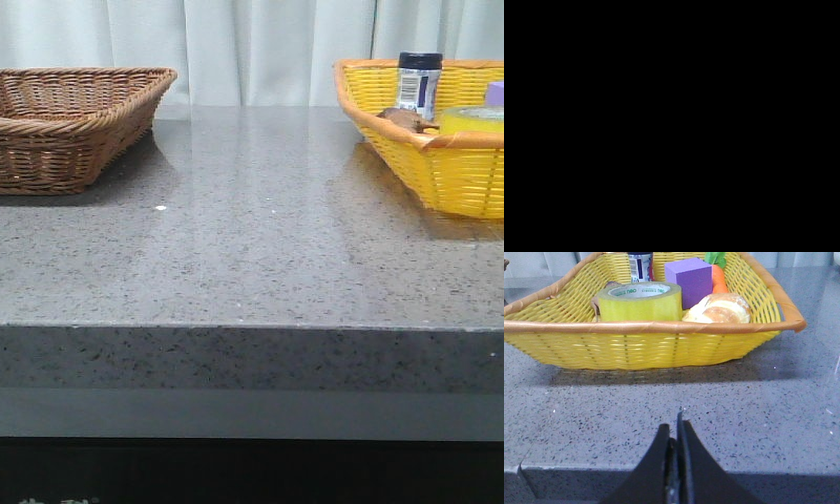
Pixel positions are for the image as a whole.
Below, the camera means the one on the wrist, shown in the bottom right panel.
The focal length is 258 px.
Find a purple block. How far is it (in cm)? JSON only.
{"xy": [688, 279], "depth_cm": 39.5}
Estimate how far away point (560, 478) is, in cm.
18.6
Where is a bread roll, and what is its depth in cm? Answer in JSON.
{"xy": [719, 309], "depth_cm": 28.7}
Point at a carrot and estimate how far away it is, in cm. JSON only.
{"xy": [718, 275], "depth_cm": 43.9}
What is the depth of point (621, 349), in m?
0.254
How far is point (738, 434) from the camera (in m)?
0.198
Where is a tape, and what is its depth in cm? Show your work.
Pixel: (641, 302)
Endpoints: (598, 301), (681, 301)
Apparent size = 681 - 598 = 83 px
Physical size ≈ 10.4 cm
Distance from the camera = focal length * physical size / apparent size = 258 * 10.4 / 83 = 32.3 cm
